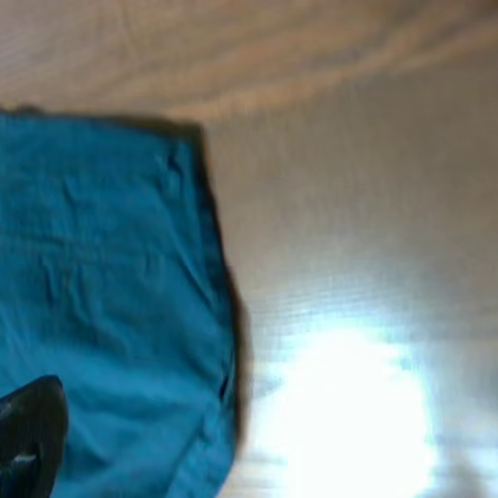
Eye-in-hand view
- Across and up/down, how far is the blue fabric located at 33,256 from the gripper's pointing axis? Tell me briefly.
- Shift 8.2 in to the left and 3.5 in down.
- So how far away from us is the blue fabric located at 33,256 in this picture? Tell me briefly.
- Around 14.6 in.
